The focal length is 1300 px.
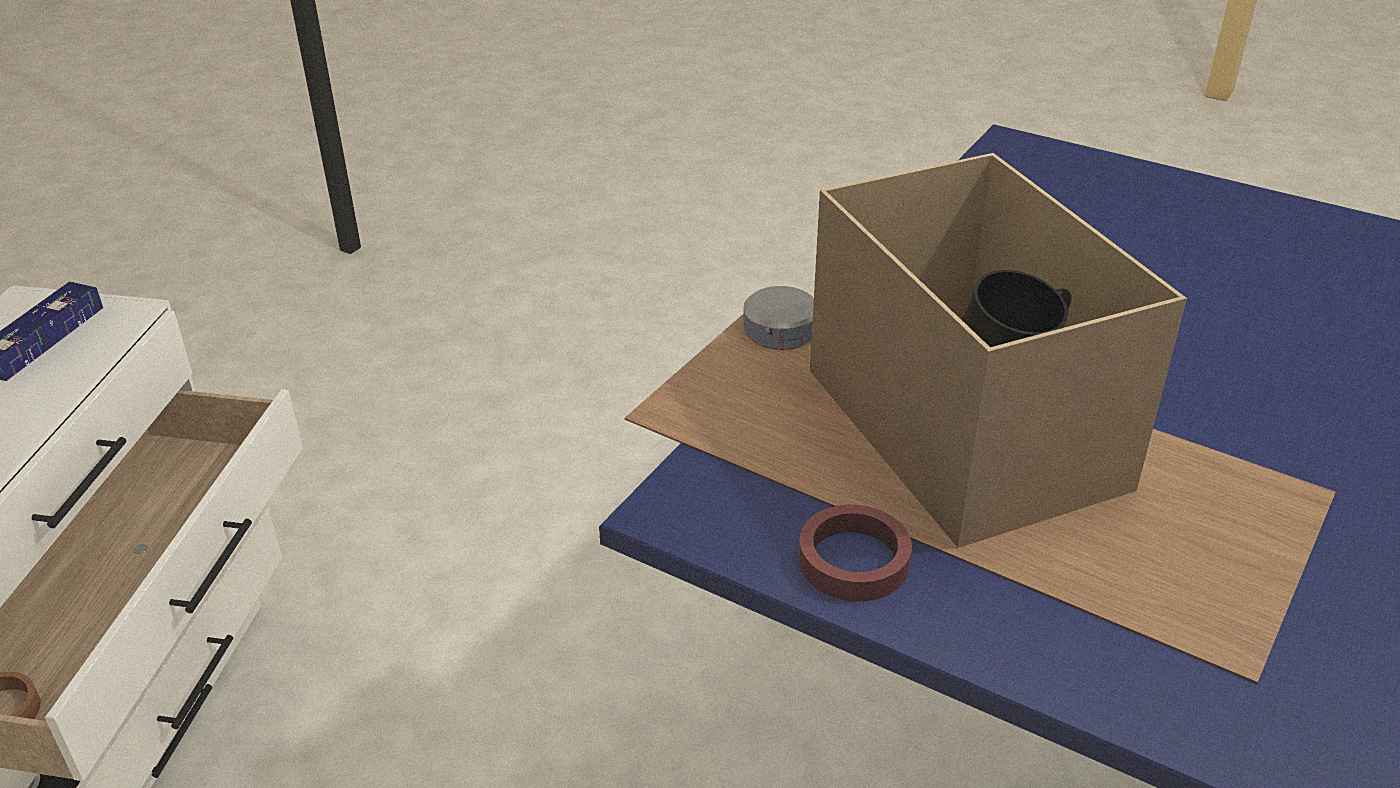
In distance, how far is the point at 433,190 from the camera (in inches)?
135.53

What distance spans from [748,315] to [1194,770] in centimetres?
66.6

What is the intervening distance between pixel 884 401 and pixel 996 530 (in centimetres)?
16.3

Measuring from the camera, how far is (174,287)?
120.73 inches

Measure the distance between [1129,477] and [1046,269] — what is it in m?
0.22

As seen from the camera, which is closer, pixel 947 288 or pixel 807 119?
pixel 947 288

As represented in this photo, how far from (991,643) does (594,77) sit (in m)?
3.21

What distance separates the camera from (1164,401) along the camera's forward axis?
4.490ft

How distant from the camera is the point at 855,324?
4.189 ft

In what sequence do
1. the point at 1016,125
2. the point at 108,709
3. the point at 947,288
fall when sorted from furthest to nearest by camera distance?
the point at 1016,125 → the point at 108,709 → the point at 947,288

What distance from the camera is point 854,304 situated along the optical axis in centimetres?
126.8

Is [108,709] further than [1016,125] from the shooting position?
No

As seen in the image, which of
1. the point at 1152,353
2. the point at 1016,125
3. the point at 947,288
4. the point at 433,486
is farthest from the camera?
the point at 1016,125

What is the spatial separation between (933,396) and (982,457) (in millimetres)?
72

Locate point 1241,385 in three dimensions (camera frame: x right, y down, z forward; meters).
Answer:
(0.578, -0.009, 1.390)

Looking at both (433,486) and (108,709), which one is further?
(433,486)

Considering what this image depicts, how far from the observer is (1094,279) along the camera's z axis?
122.6 cm

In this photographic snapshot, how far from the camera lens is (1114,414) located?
117.0 cm

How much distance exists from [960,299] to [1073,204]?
370 mm

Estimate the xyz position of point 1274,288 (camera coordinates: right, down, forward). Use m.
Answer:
(0.681, -0.125, 1.543)

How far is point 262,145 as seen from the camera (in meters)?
3.66

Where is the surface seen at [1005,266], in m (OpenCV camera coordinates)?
(0.320, -0.133, 1.362)

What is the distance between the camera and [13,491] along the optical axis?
5.124 ft
